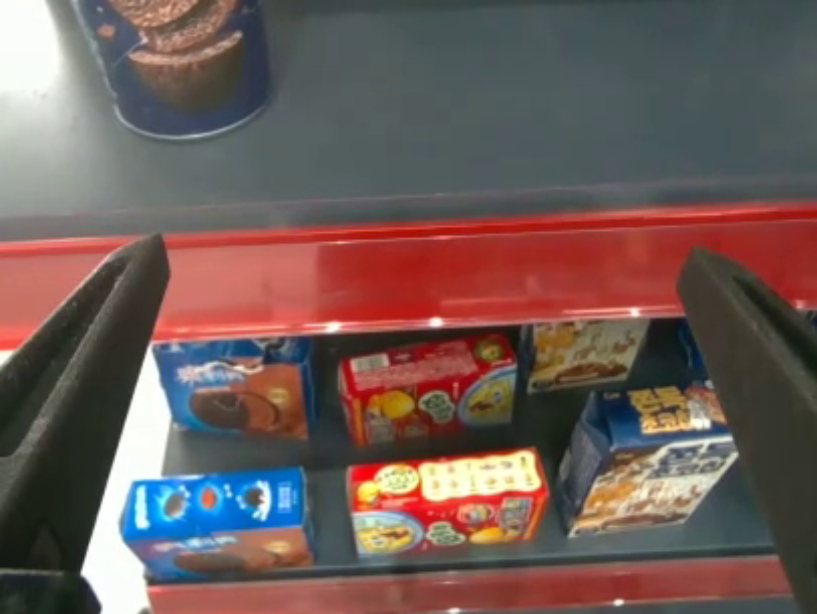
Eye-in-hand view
**Question:** The dark blue cracker box at [212, 526] — depth? Use cm. Round it. Leave out the unit.
**Answer:** 47

**Question:** Length of the dark blue cracker box at [212, 526]? Use cm. Round it. Leave out the unit.
**Answer:** 13

